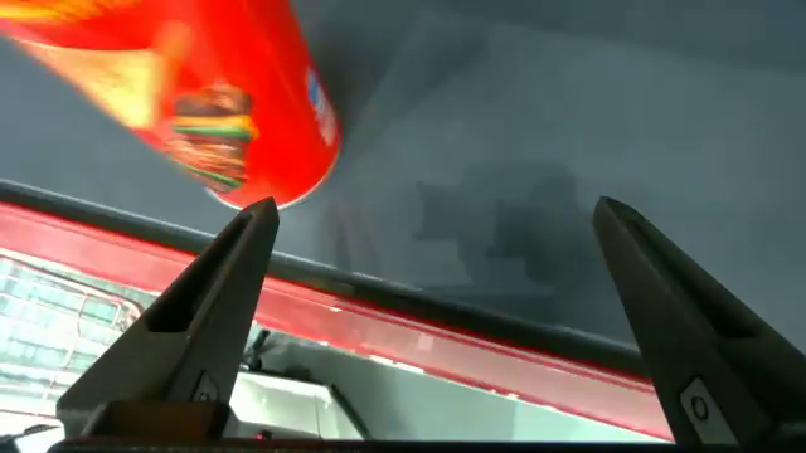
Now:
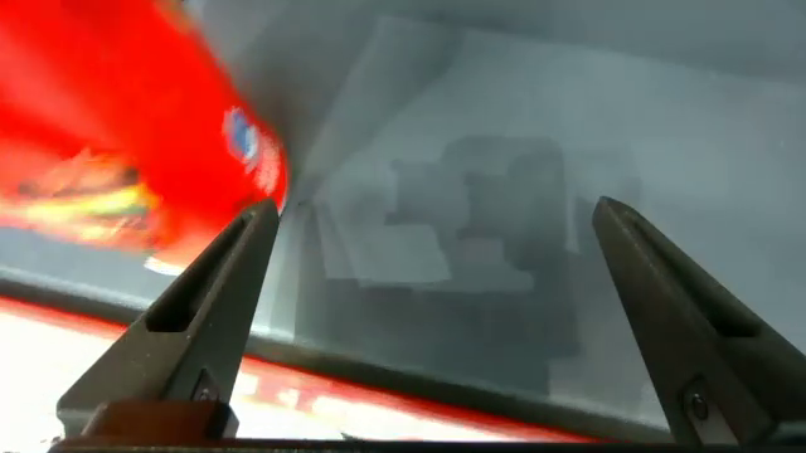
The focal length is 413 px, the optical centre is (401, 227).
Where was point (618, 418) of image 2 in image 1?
[606, 349]
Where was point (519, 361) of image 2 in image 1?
[523, 299]
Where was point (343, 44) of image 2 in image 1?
[387, 37]
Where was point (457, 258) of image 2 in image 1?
[475, 213]
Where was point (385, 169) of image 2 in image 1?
[418, 138]
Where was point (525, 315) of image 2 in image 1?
[530, 262]
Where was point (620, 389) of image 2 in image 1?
[608, 326]
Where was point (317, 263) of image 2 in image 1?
[358, 211]
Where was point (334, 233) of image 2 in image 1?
[373, 188]
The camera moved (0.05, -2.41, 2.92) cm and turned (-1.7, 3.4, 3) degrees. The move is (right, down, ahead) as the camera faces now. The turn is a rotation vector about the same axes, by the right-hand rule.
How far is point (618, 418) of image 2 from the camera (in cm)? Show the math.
Same point in image 1: (606, 349)
Lens distortion: small
Without the rotation = (606, 349) rotated by (1.7, -3.4, -3) degrees = (580, 323)
Shift in y = 323 - 418 = -95 px
Pixels from centre = 323 - 227 = 96 px
Depth = (focal length × move down - pixels from centre × move ahead) / shift = (413 × (-2.41) - 96 × 2.92) / (-95) = (-995.33 - 280.32) / (-95) = -1275.65 / (-95) = 13.4 cm
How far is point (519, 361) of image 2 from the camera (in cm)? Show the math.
Same point in image 1: (523, 299)
Lens distortion: small
Without the rotation = (523, 299) rotated by (1.7, -3.4, -3) degrees = (500, 280)
Shift in y = 280 - 361 = -81 px
Pixels from centre = 280 - 227 = 53 px
Depth = (focal length × move down - pixels from centre × move ahead) / shift = (413 × (-2.41) - 53 × 2.92) / (-81) = (-995.33 - 154.76) / (-81) = -1150.09 / (-81) = 14.2 cm
